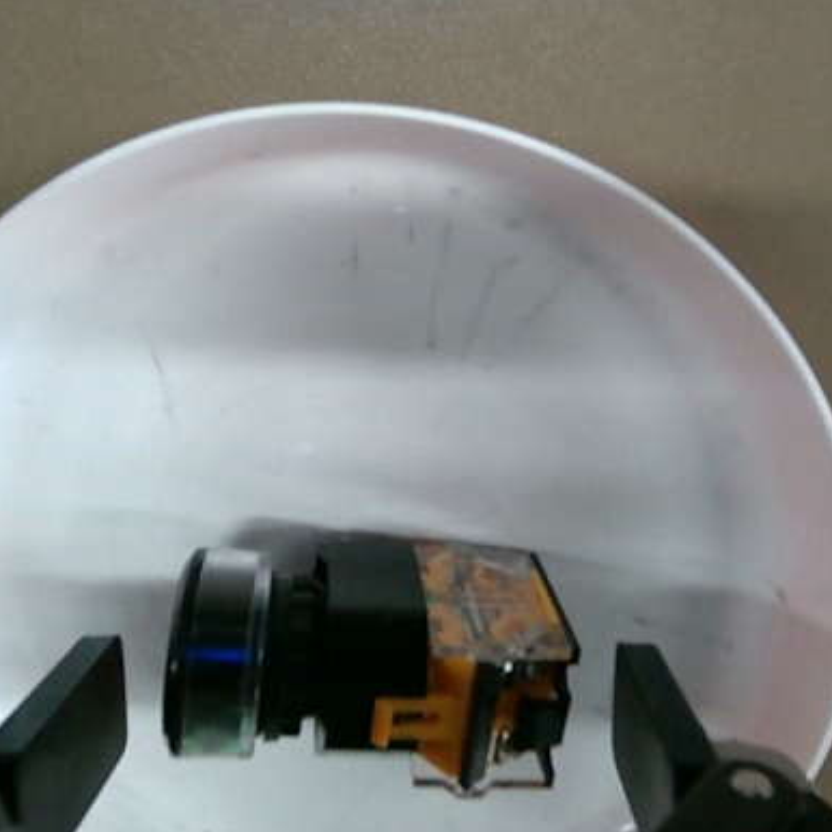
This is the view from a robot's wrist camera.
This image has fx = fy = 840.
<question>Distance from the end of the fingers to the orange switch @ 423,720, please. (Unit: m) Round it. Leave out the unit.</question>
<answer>0.03</answer>
